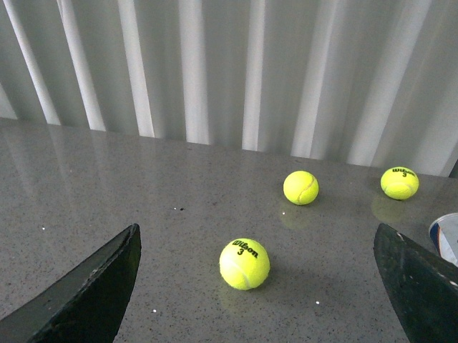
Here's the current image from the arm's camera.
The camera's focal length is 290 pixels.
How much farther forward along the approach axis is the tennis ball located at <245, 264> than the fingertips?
The tennis ball located at <245, 264> is 7.0 in ahead.

